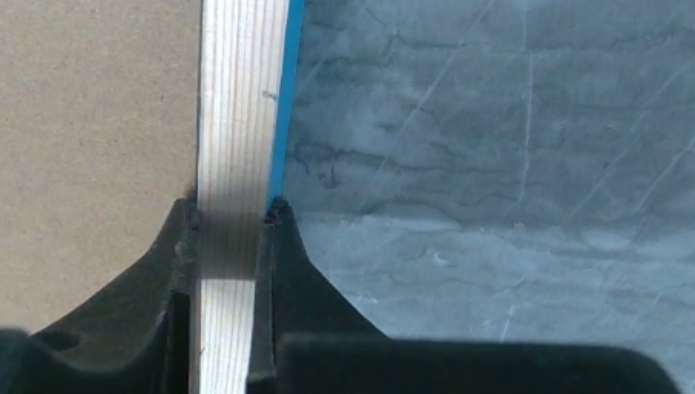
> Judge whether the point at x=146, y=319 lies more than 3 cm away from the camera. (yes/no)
Yes.
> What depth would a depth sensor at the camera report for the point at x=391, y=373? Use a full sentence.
In camera coordinates, the point at x=391, y=373 has a depth of 3.4 cm.
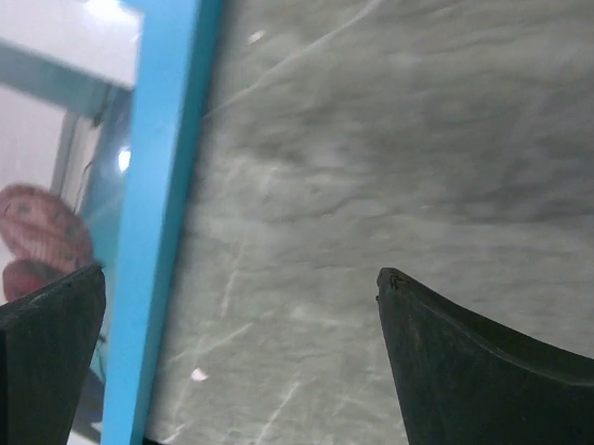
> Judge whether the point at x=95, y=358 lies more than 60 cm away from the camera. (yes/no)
No.
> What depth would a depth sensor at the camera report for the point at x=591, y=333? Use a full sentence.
In camera coordinates, the point at x=591, y=333 has a depth of 18.4 cm.
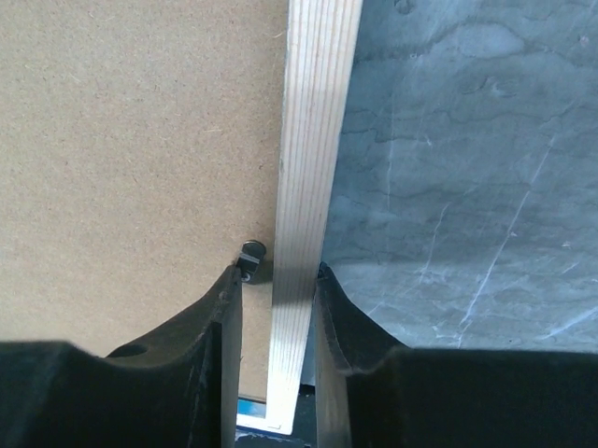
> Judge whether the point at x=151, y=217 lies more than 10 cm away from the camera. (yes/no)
Yes.
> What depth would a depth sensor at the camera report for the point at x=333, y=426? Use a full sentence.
In camera coordinates, the point at x=333, y=426 has a depth of 7.2 cm.
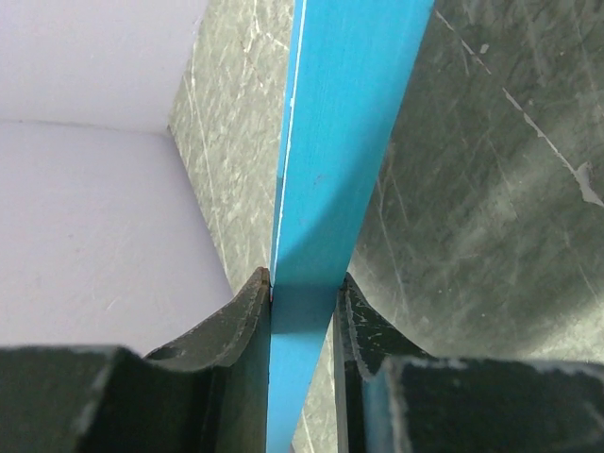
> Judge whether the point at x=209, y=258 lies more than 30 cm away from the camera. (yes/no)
Yes.
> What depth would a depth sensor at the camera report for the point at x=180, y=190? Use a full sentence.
In camera coordinates, the point at x=180, y=190 has a depth of 80.2 cm.
